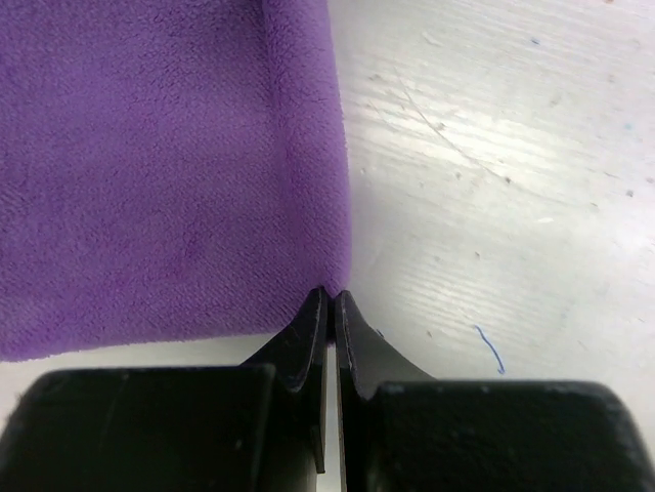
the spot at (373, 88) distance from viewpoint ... 15 centimeters.
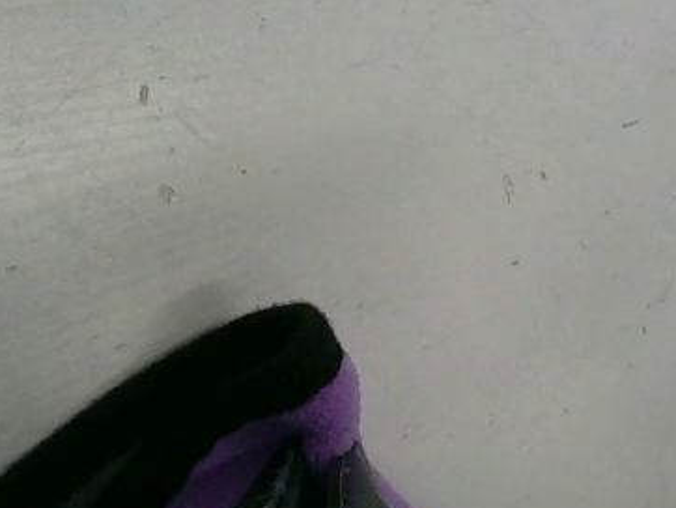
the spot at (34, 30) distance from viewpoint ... 13 centimeters.
